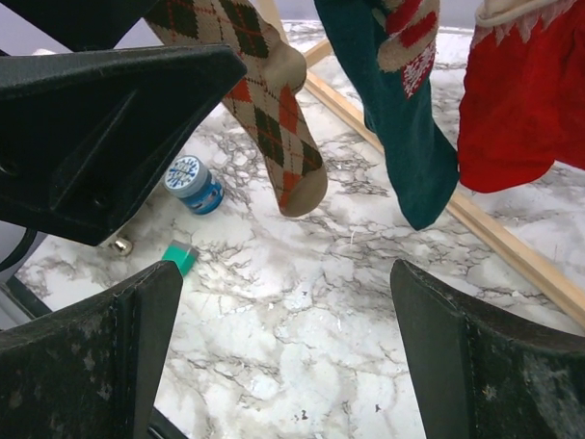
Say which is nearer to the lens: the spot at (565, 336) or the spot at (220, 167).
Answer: the spot at (565, 336)
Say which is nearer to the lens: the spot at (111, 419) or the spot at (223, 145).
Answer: the spot at (111, 419)
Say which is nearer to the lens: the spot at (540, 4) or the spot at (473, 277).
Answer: the spot at (540, 4)
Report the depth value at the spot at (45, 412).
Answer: 7.1 centimeters
